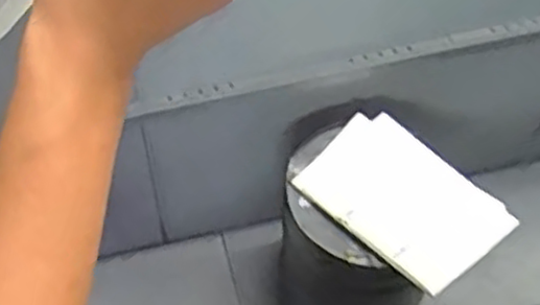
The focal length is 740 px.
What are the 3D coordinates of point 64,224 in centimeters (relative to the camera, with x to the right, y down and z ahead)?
(-9.1, 3.2, 32.3)

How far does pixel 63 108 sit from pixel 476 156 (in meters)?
1.310

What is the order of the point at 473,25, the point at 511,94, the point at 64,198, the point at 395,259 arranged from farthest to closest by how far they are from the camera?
1. the point at 511,94
2. the point at 473,25
3. the point at 395,259
4. the point at 64,198

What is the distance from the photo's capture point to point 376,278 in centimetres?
108.6

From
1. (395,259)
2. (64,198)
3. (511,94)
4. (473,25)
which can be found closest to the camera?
(64,198)

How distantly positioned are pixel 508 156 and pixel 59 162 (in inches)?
54.23

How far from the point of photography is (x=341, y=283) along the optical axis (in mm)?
1120

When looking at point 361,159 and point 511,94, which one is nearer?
point 361,159

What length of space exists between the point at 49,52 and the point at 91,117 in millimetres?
34

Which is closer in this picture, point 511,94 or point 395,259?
point 395,259

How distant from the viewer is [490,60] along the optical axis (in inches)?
50.92

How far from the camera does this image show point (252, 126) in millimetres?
1232

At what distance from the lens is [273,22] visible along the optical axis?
1110 mm

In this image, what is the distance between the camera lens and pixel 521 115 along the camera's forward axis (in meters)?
1.468

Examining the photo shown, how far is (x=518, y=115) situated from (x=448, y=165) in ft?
1.251

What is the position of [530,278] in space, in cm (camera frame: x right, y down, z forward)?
(48.7, 23.6, 143.1)

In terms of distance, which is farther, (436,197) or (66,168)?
(436,197)

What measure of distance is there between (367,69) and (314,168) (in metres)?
0.190

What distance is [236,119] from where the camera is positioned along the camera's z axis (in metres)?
1.198

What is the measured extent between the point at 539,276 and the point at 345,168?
523 mm

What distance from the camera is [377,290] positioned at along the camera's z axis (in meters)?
1.106

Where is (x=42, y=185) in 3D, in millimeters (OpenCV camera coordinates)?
(-99, 14, 318)

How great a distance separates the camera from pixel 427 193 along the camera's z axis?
112.5cm
